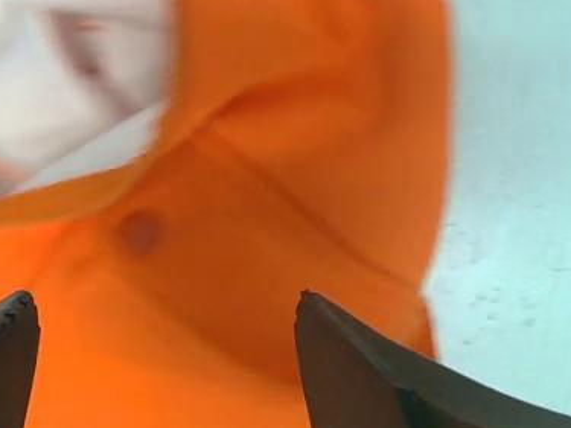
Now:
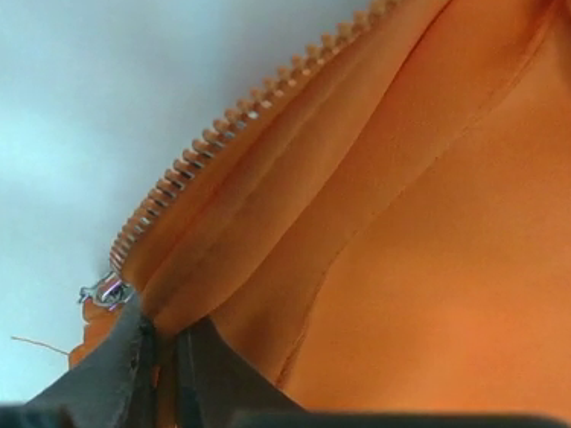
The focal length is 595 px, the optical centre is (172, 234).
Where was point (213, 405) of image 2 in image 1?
on the gripper
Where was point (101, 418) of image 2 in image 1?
on the gripper
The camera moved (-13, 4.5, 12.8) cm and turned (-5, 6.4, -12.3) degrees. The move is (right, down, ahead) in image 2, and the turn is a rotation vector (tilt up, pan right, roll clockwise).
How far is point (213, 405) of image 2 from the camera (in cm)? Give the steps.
Same point in image 1: it moves with the camera, so can't triangulate
Estimated depth ≈ 7.8 cm
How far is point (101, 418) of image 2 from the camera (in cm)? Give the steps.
Same point in image 1: it moves with the camera, so can't triangulate
Estimated depth ≈ 7.2 cm
